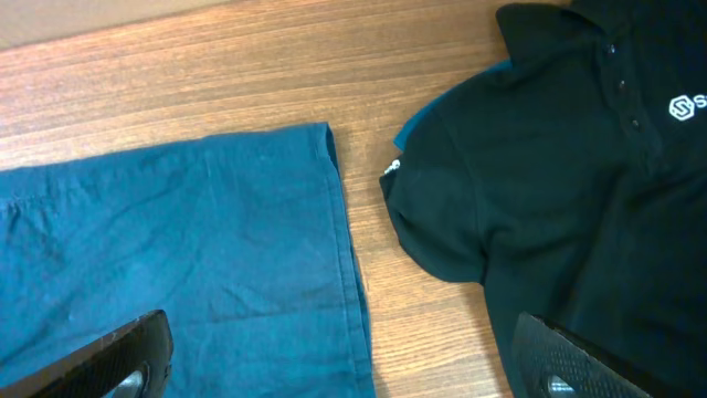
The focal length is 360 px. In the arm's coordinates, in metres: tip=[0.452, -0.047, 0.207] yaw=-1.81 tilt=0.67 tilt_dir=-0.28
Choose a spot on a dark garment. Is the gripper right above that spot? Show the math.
Dark garment: pixel (192, 228)
Going straight down, the gripper lands at: (343, 298)
Offset right in the image ≈ -0.133 m
Offset up in the image ≈ 0.059 m
Image right, in the arm's axes = (cos(yaw), sin(yaw)) = (cos(-1.81), sin(-1.81)) = (-0.237, -0.972)
Image up, in the arm's axes = (-sin(yaw), cos(yaw)) = (0.972, -0.237)
Move = offset right * image right + offset up * image up = -0.133 * (-0.237, -0.972) + 0.059 * (0.972, -0.237) = (0.089, 0.115) m
Target = tip + move = (0.452, -0.047) + (0.089, 0.115) = (0.541, 0.068) m
Distance to move = sqrt(0.089^2 + 0.115^2) = 0.145 m
Lined up (within 0.02 m)? 0.145 >= 0.02, so no
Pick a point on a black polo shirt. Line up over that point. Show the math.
Black polo shirt: pixel (546, 186)
Going straight down, the gripper lands at: (343, 298)
Offset right in the image ≈ 0.173 m
Offset up in the image ≈ 0.094 m
Image right, in the arm's axes = (cos(yaw), sin(yaw)) = (cos(-1.81), sin(-1.81)) = (-0.237, -0.972)
Image up, in the arm's axes = (-sin(yaw), cos(yaw)) = (0.972, -0.237)
Move = offset right * image right + offset up * image up = 0.173 * (-0.237, -0.972) + 0.094 * (0.972, -0.237) = (0.050, -0.190) m
Target = tip + move = (0.452, -0.047) + (0.050, -0.190) = (0.502, -0.237) m
Distance to move = sqrt(0.050^2 + (-0.190)^2) = 0.196 m
Lined up to begin with (within 0.02 m)? 0.196 >= 0.02, so no
